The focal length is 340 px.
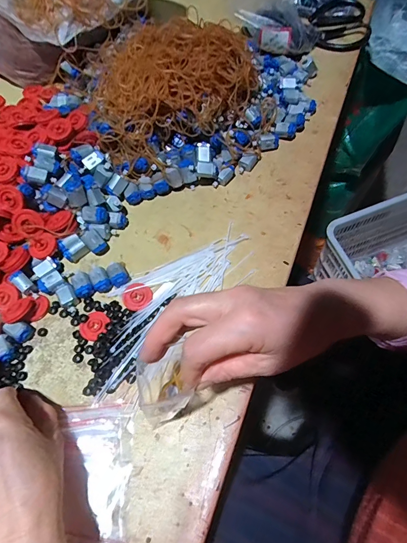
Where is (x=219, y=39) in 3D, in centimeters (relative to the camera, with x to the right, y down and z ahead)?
(2.2, -28.1, 42.6)

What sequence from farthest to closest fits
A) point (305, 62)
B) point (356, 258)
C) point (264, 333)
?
point (356, 258) > point (305, 62) > point (264, 333)

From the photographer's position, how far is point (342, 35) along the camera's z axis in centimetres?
57.8

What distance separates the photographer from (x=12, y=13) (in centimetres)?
50.6

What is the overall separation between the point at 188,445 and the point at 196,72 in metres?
0.413

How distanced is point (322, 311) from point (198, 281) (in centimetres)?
17.6

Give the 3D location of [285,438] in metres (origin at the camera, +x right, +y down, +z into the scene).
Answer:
(0.237, 0.478, 0.928)

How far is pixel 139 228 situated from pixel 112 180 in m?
0.068

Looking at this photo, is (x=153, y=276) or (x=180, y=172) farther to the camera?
(x=180, y=172)

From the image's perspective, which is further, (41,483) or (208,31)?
(208,31)

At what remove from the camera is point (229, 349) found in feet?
0.724

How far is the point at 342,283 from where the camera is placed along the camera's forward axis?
26.8 cm

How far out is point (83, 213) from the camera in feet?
1.400

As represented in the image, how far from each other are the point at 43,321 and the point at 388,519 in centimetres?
38.4

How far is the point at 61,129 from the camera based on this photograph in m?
0.461

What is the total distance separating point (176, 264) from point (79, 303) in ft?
0.387

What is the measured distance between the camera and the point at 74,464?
31.8cm

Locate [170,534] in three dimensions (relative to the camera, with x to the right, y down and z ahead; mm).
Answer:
(-28, 228, 287)

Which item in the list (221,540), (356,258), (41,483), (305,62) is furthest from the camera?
(356,258)

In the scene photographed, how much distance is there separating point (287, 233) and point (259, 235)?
1.36 inches

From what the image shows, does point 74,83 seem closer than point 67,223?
No

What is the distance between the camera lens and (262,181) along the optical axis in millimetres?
460

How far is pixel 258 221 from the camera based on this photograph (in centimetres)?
42.9
